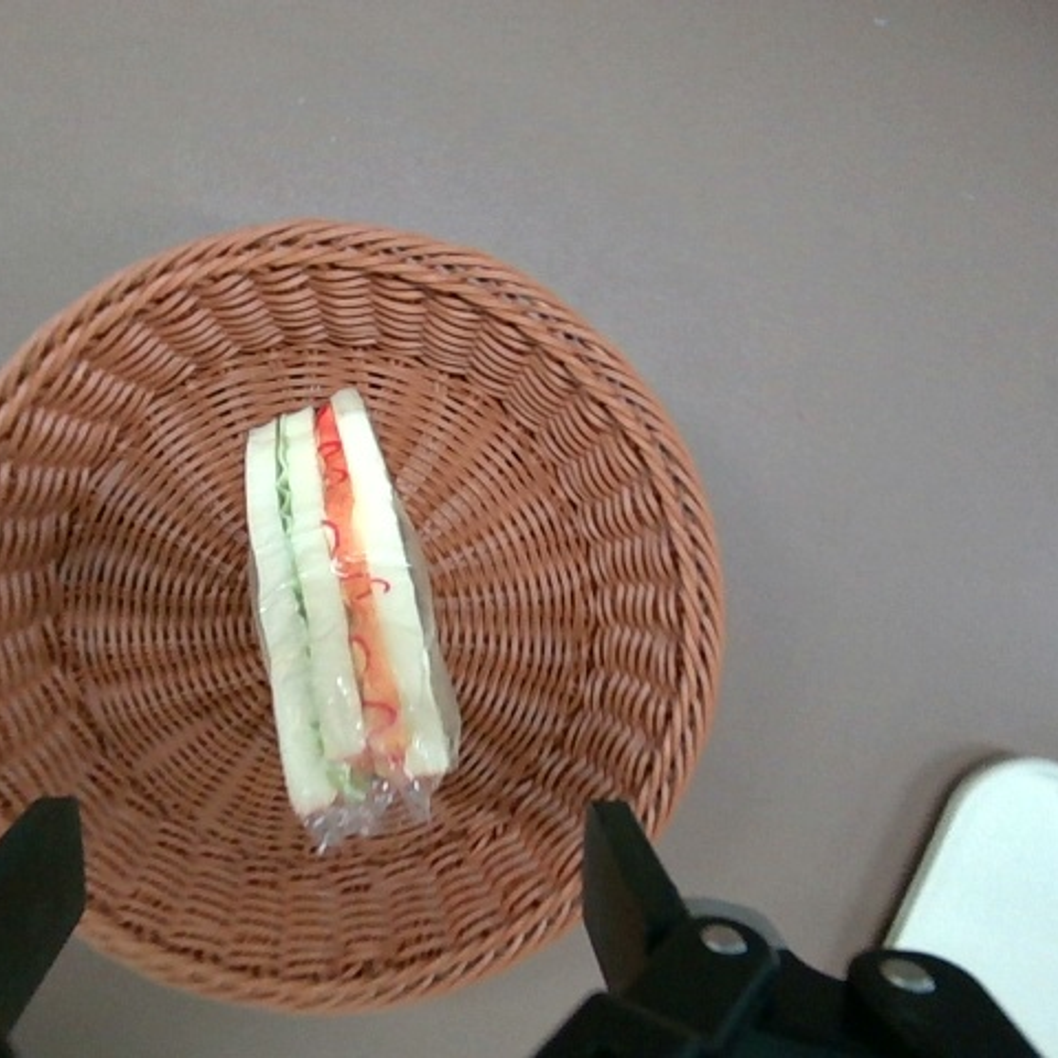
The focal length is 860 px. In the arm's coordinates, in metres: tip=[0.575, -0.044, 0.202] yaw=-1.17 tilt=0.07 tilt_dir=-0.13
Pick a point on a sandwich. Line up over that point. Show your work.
Sandwich: at (347, 629)
Where the gripper would land: (348, 694)
Gap right in the image ~ -0.001 m
Gap up in the image ~ 0.017 m
Image right, in the arm's axes = (cos(yaw), sin(yaw)) = (cos(-1.17), sin(-1.17)) = (0.390, -0.921)
Image up, in the arm's axes = (-sin(yaw), cos(yaw)) = (0.921, 0.390)
Move = gap right * image right + gap up * image up = -0.001 * (0.390, -0.921) + 0.017 * (0.921, 0.390) = (0.015, 0.008) m
New position = tip + move = (0.575, -0.044) + (0.015, 0.008) = (0.590, -0.036) m
Length of the move = sqrt(0.015**2 + 0.008**2) = 0.017 m
Lined up already (within 0.02 m)? 0.017 < 0.02, so yes
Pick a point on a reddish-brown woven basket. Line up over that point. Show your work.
Reddish-brown woven basket: at (618, 463)
Where the gripper would land: (348, 694)
Gap right in the image ~ 0.099 m
Gap up in the image ~ 0.064 m
Image right, in the arm's axes = (cos(yaw), sin(yaw)) = (cos(-1.17), sin(-1.17)) = (0.390, -0.921)
Image up, in the arm's axes = (-sin(yaw), cos(yaw)) = (0.921, 0.390)
Move = gap right * image right + gap up * image up = 0.099 * (0.390, -0.921) + 0.064 * (0.921, 0.390) = (0.098, -0.066) m
New position = tip + move = (0.575, -0.044) + (0.098, -0.066) = (0.673, -0.110) m
Length of the move = sqrt(0.098**2 + (-0.066)**2) = 0.118 m
Lined up already (within 0.02 m)? 0.118 >= 0.02, so no
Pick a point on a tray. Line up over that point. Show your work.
Tray: at (1015, 893)
Where the gripper would land: (348, 694)
Gap right in the image ~ 0.302 m
Gap up in the image ~ -0.136 m
Image right, in the arm's axes = (cos(yaw), sin(yaw)) = (cos(-1.17), sin(-1.17)) = (0.390, -0.921)
Image up, in the arm's axes = (-sin(yaw), cos(yaw)) = (0.921, 0.390)
Move = gap right * image right + gap up * image up = 0.302 * (0.390, -0.921) + (-0.136) * (0.921, 0.390) = (-0.007, -0.331) m
New position = tip + move = (0.575, -0.044) + (-0.007, -0.331) = (0.568, -0.375) m
Length of the move = sqrt((-0.007)**2 + (-0.331)**2) = 0.331 m
Lined up already (within 0.02 m)? 0.331 >= 0.02, so no
